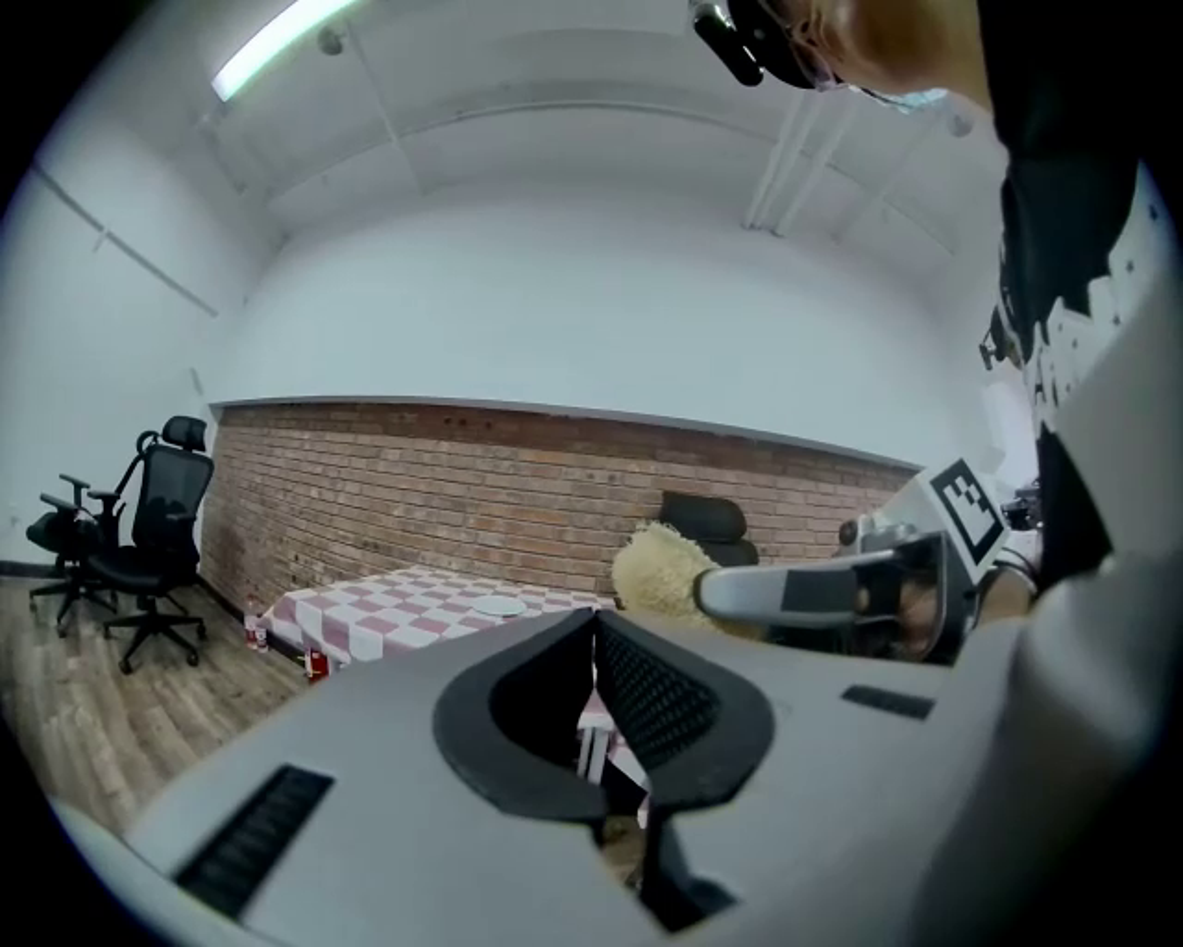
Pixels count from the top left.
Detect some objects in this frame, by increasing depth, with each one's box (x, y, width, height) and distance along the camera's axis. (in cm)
- white plate: [471, 596, 56, 22]; 72.2 cm
- black office chair: [658, 492, 102, 74]; 93.1 cm

